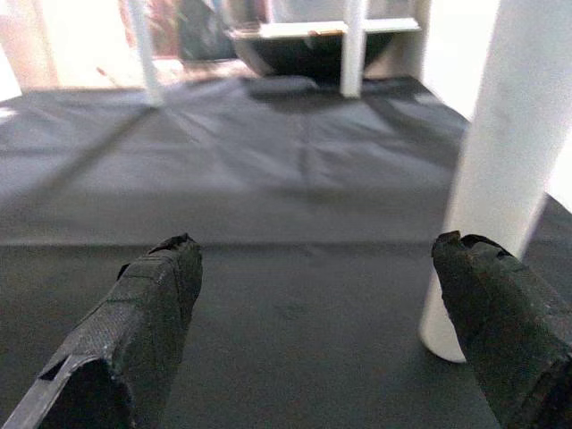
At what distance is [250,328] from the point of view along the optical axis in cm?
25.4

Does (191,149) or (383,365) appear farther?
(191,149)

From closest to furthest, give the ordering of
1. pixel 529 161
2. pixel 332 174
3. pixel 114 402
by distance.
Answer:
1. pixel 114 402
2. pixel 529 161
3. pixel 332 174

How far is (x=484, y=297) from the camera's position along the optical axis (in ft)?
0.25

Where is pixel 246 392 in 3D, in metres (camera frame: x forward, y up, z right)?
(0.215, -0.110, -0.025)

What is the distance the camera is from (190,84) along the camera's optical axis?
0.86 metres

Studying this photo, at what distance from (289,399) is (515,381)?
0.17 metres

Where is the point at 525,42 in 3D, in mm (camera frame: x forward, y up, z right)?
(151, 70, 100)

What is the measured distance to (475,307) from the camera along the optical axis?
3.15 inches

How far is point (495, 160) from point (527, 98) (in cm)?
3.0

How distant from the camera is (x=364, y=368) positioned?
0.742 feet

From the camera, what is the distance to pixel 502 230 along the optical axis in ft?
0.61

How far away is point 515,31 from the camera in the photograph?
0.501 ft

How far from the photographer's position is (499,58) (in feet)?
0.53

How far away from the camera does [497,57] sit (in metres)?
0.16

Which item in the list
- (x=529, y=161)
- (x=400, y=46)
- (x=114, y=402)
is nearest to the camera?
(x=114, y=402)

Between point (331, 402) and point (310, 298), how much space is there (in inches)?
3.18

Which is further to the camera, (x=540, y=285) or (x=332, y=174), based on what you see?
(x=332, y=174)

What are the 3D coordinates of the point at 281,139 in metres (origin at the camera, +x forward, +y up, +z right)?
(0.558, 0.109, -0.011)

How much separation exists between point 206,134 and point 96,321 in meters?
0.57

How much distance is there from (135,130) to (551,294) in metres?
0.66

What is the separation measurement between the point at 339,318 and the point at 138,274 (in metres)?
0.21

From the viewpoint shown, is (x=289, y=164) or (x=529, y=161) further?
(x=289, y=164)
